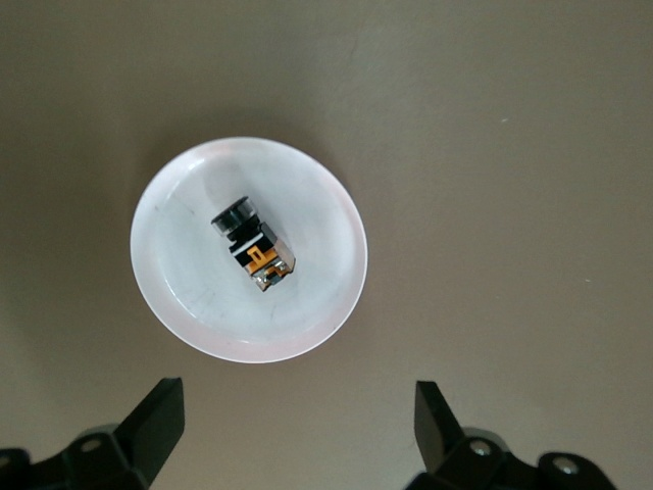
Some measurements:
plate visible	yep
